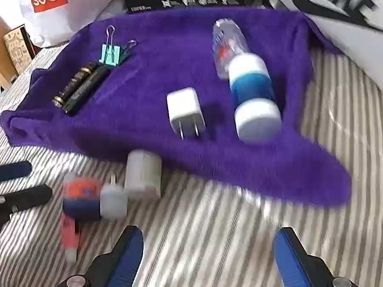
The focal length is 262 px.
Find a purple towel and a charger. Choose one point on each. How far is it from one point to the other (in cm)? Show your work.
Purple towel: pixel (161, 75), depth ≈ 28.0 cm
Charger: pixel (185, 109), depth ≈ 21.0 cm
Offset in the image plane ≈ 6.5 cm
Depth offset = 28.0 − 21.0 = 7.0 cm
Straight-line distance = √(offset in the image plane² + depth offset²) = √(6.5² + 7.0²) = 9.6 cm
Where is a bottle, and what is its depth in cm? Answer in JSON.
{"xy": [249, 88], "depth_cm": 19.8}
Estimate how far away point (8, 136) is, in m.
0.279
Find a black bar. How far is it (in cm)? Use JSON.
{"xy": [87, 90], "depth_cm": 28.8}
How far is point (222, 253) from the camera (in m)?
0.175
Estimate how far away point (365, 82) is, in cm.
22.8
